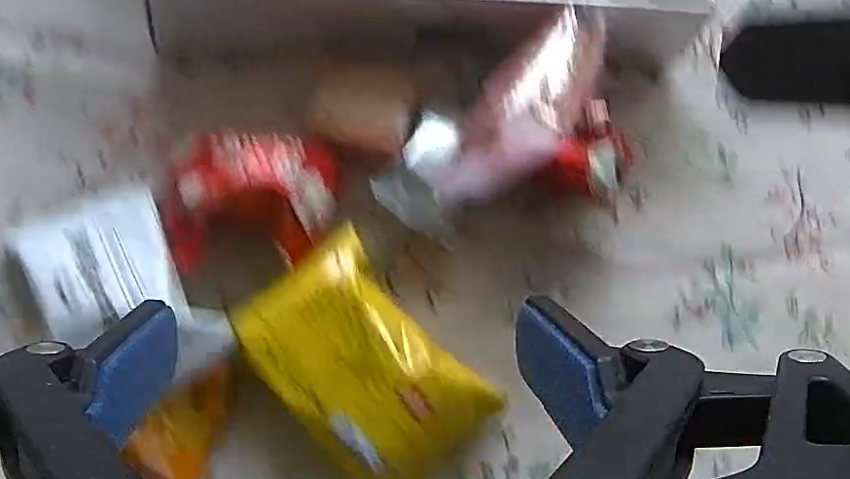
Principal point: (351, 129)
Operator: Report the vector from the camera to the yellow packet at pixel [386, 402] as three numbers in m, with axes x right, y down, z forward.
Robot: (0.011, 0.077, 0.203)
